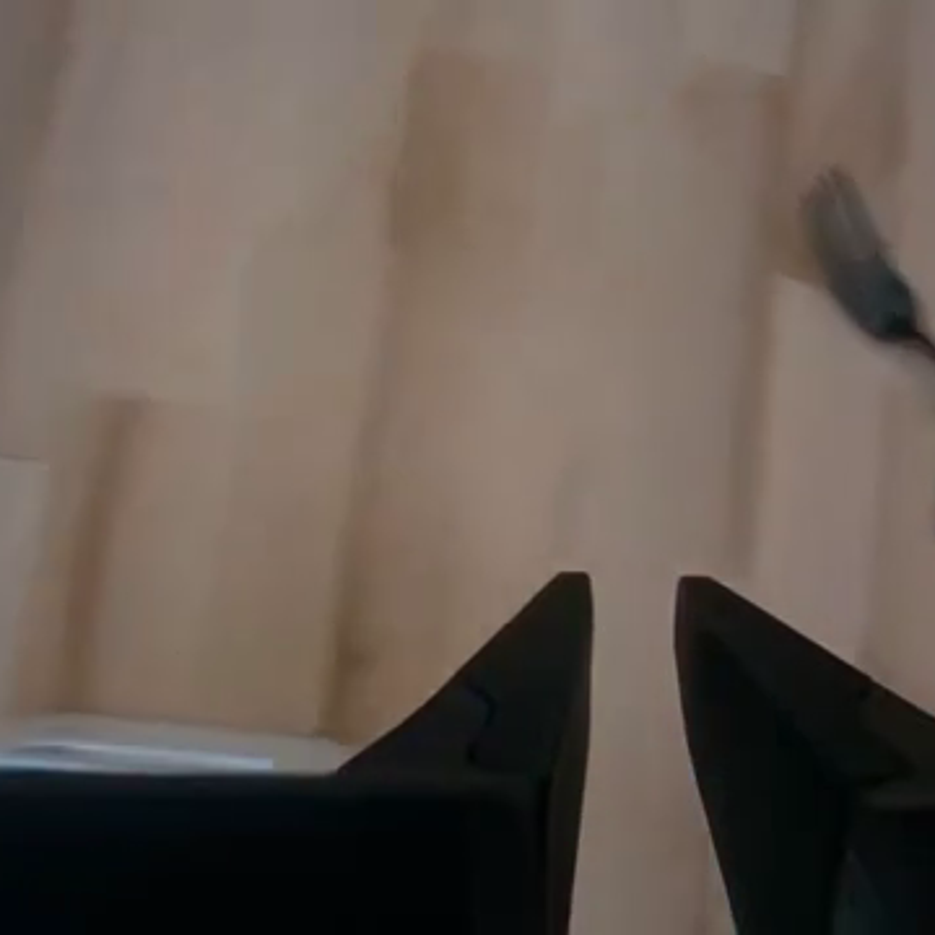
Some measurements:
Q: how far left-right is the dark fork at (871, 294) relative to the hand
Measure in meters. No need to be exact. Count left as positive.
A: -0.10
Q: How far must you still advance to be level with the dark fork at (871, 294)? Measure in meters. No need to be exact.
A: 0.22
